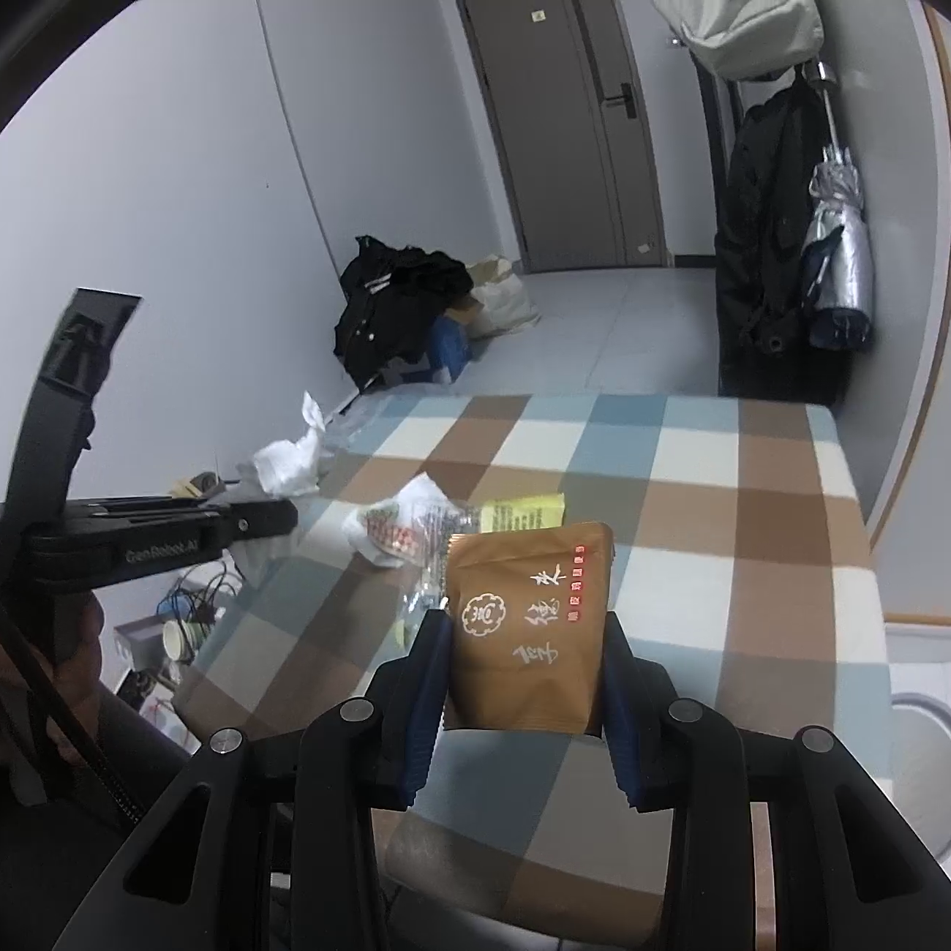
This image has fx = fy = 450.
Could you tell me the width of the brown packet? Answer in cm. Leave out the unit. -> 3.7
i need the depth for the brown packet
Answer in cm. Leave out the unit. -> 10.6
